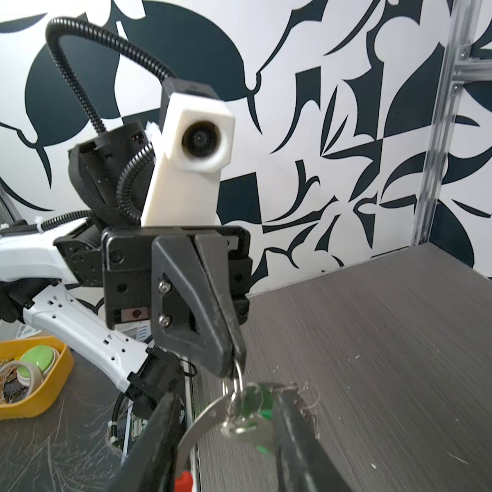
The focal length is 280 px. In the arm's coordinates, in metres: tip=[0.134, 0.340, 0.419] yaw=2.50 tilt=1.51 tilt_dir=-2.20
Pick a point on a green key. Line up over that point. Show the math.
Green key: pixel (253, 405)
Going straight down, the gripper lands: below the image
Gap right in the image ≈ 0.008 m
Gap up in the image ≈ 0.012 m
Image right, in the arm's axes = (cos(yaw), sin(yaw)) = (cos(2.50), sin(2.50)) = (-0.801, 0.598)
Image up, in the arm's axes = (-sin(yaw), cos(yaw)) = (-0.598, -0.801)
Move = gap right * image right + gap up * image up = 0.008 * (-0.801, 0.598) + 0.012 * (-0.598, -0.801) = (-0.014, -0.005) m
Target = tip + move = (0.134, 0.340) + (-0.014, -0.005) = (0.120, 0.335) m
Length of the move = sqrt((-0.014)^2 + (-0.005)^2) = 0.015 m
Lined up to begin with (within 0.02 m)? 0.015 < 0.02, so yes
